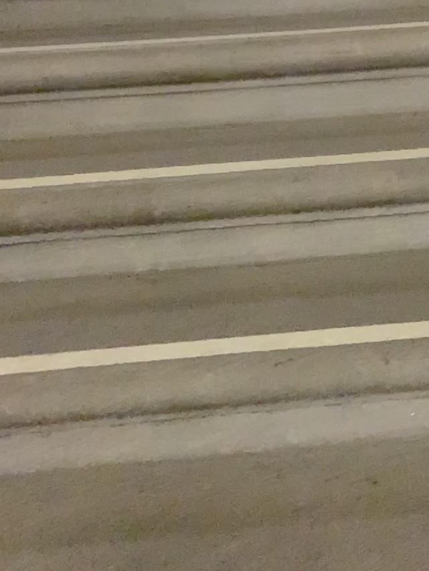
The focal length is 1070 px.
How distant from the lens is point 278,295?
1.54 metres

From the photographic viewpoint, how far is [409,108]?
5.84 ft

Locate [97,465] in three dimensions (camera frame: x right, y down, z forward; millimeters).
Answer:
(-148, 228, 1377)

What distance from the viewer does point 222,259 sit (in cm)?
161

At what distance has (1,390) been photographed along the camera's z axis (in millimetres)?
1332

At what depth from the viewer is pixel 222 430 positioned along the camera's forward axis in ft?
4.53

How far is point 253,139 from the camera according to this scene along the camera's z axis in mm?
1739

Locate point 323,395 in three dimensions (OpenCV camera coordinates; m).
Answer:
(0.14, 0.14, 1.37)

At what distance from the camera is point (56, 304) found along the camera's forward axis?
1.54m

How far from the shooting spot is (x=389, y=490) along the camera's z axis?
51.8 inches

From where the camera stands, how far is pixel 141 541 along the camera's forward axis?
125 centimetres
